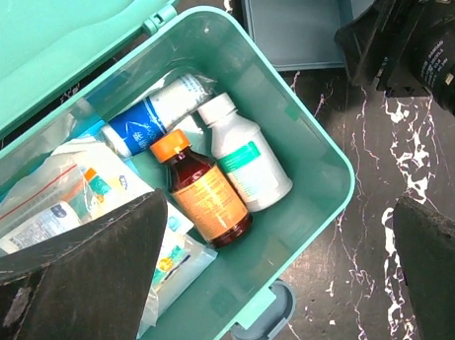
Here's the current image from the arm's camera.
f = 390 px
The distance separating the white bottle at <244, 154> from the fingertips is 0.17 m.
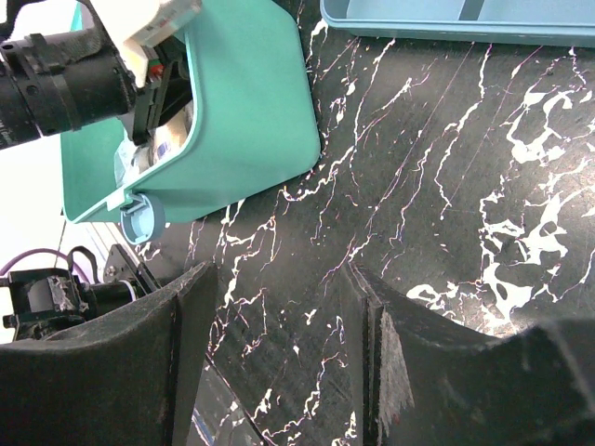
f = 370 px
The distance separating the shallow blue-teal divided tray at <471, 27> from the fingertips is 0.17 m.
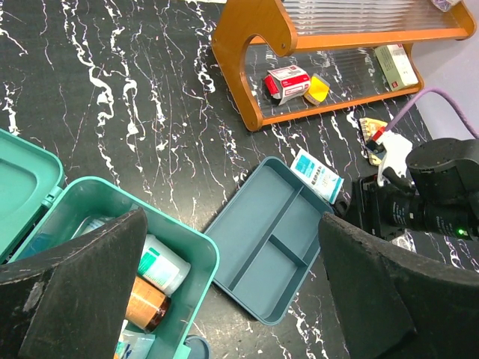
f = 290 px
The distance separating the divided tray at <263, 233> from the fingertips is 0.31 m.
